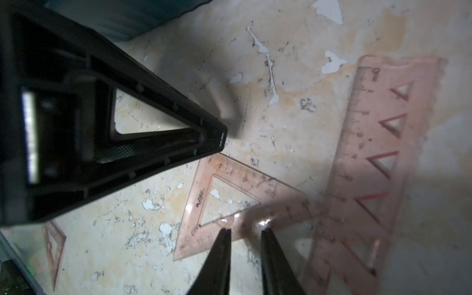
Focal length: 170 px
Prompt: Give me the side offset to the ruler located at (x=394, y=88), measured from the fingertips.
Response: Right by 69 millimeters.

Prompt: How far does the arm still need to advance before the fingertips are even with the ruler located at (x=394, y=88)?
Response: Approximately 17 millimeters.

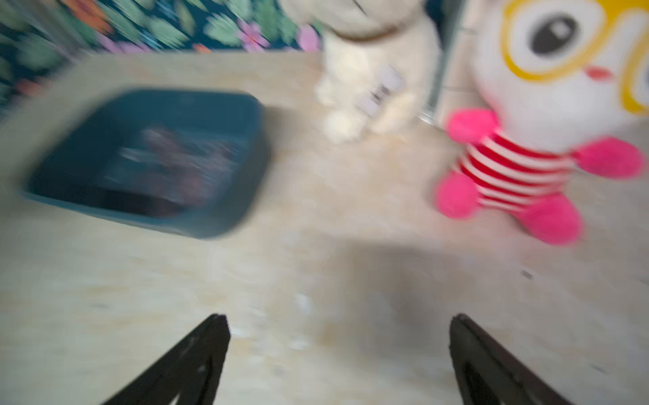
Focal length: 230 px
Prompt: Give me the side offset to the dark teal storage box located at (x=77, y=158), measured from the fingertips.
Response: Left by 351 millimeters.

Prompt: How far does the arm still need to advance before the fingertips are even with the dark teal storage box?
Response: Approximately 233 millimeters.

